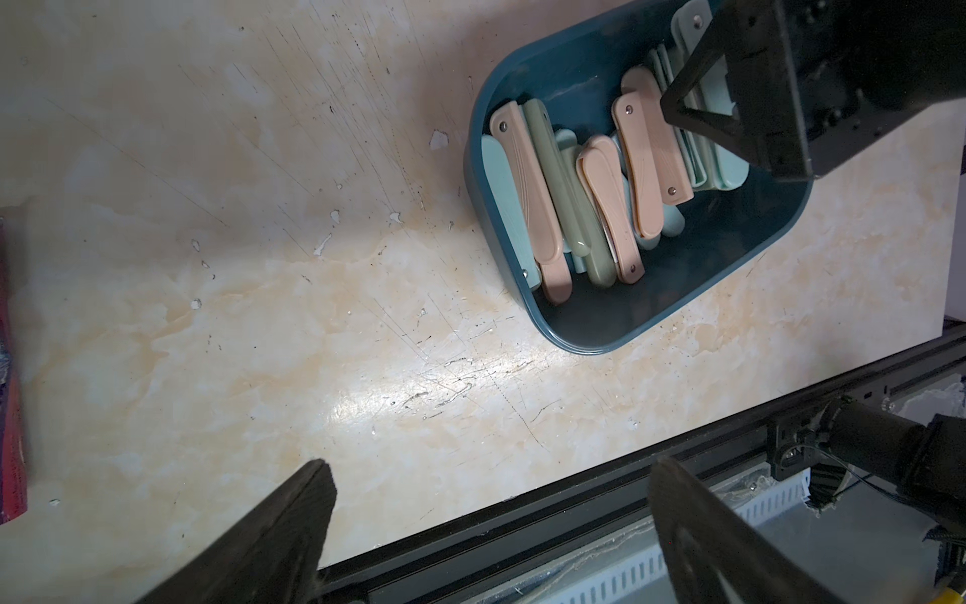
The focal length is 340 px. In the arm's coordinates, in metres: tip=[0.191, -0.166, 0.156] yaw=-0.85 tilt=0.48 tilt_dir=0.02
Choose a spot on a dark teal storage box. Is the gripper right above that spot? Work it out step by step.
Dark teal storage box: at (722, 242)
Where the gripper would land: (417, 350)
Offset right in the picture ≈ 0.221 m
Offset up in the picture ≈ 0.068 m
Picture right, in the arm's axes = (cos(yaw), sin(yaw)) = (cos(-0.85), sin(-0.85)) = (0.660, -0.751)
Picture up, in the arm's axes = (-sin(yaw), cos(yaw)) = (0.751, 0.660)
Move = offset right × picture right + offset up × picture up = 0.221 × (0.660, -0.751) + 0.068 × (0.751, 0.660) = (0.197, -0.121) m
Goal = tip + move = (0.191, -0.166) + (0.197, -0.121) = (0.388, -0.287) m
Distance to move = √(0.197² + (-0.121)²) = 0.231 m
Lined up (within 0.02 m)? 0.231 ≥ 0.02, so no
